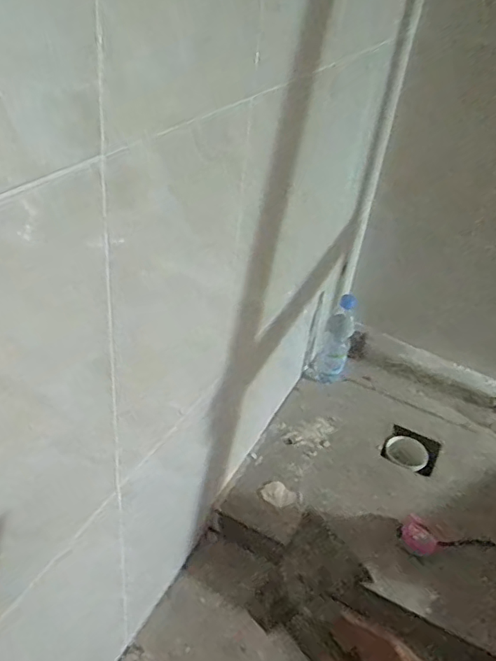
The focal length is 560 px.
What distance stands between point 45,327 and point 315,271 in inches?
30.85

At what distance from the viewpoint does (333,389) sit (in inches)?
51.37

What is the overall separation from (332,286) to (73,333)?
881 mm

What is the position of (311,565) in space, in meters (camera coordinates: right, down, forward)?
(0.113, 0.421, 1.001)

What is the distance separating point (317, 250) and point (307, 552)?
1.860 ft

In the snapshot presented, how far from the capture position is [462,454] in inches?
48.15

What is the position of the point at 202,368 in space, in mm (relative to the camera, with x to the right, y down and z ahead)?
(-63, 53, 783)

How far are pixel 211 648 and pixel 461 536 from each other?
1.685 feet

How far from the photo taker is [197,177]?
576 millimetres

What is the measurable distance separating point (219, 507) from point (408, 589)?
356mm

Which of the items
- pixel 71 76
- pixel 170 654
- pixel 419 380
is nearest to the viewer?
pixel 71 76

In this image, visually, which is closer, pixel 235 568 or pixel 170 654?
pixel 170 654

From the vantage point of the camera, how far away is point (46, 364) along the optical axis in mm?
454

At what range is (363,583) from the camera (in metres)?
0.973

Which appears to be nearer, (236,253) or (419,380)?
(236,253)

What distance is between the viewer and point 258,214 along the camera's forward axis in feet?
2.450

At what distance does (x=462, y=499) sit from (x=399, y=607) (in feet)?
1.005

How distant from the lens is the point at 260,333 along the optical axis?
97.1 cm

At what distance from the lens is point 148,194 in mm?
508

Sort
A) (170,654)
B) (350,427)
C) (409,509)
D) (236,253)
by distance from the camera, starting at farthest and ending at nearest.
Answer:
(350,427), (409,509), (170,654), (236,253)

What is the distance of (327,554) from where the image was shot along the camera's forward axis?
1.010 meters

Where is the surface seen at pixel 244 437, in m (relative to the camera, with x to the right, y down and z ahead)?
(-0.008, 0.208, 1.089)

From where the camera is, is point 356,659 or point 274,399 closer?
point 356,659
